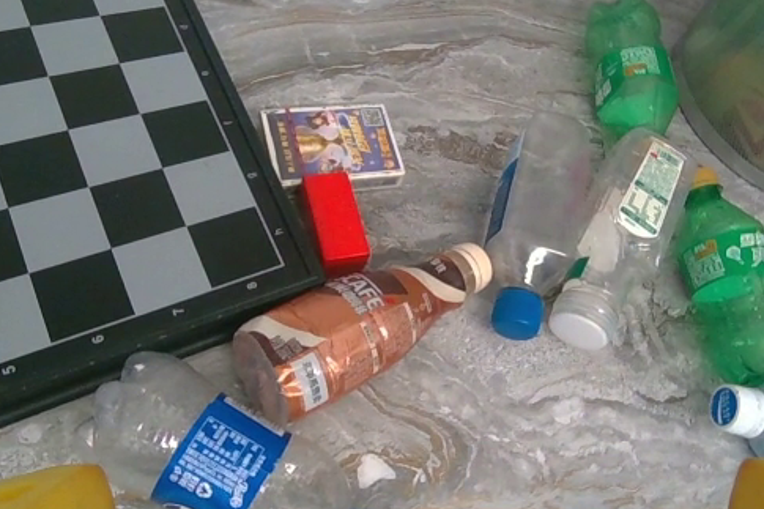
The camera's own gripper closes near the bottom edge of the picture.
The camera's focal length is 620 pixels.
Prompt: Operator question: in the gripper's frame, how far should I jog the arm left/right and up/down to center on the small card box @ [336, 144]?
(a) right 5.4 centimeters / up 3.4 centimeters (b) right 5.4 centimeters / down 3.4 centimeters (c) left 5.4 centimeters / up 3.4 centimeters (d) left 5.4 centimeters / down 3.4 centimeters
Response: (d) left 5.4 centimeters / down 3.4 centimeters

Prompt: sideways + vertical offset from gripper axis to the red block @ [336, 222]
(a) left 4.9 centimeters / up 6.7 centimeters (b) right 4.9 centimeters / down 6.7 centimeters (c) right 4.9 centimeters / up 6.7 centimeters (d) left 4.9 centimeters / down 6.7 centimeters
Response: (d) left 4.9 centimeters / down 6.7 centimeters

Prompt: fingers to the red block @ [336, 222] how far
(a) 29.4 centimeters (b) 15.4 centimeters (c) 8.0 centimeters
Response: (a) 29.4 centimeters

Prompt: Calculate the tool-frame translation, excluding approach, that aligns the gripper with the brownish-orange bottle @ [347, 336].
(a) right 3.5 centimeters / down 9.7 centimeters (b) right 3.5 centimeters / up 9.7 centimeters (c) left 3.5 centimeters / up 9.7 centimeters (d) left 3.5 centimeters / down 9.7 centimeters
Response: (d) left 3.5 centimeters / down 9.7 centimeters

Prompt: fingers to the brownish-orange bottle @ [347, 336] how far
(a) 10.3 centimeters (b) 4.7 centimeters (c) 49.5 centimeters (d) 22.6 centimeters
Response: (d) 22.6 centimeters

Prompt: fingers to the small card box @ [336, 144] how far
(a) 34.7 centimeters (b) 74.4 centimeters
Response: (a) 34.7 centimeters

